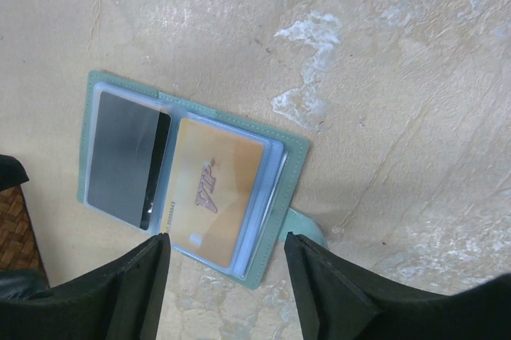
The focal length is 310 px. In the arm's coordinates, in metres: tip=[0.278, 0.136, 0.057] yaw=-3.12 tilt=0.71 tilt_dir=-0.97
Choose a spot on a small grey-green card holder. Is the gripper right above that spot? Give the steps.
Small grey-green card holder: pixel (294, 143)
Going straight down, the gripper lands at: (261, 220)
Error right in the image ≈ 0.019 m
Error up in the image ≈ 0.048 m
Image right, in the arm's axes = (cos(yaw), sin(yaw)) = (cos(-3.12), sin(-3.12)) = (-1.000, -0.022)
Image up, in the arm's axes = (-sin(yaw), cos(yaw)) = (0.022, -1.000)
Move = error right · image right + error up · image up = 0.019 · (-1.000, -0.022) + 0.048 · (0.022, -1.000) = (-0.018, -0.048) m
Target = tip + move = (0.278, 0.136) + (-0.018, -0.048) = (0.260, 0.088) m
Length of the move = √((-0.018)² + (-0.048)²) = 0.051 m
Lined up (within 0.02 m)? 0.051 ≥ 0.02, so no
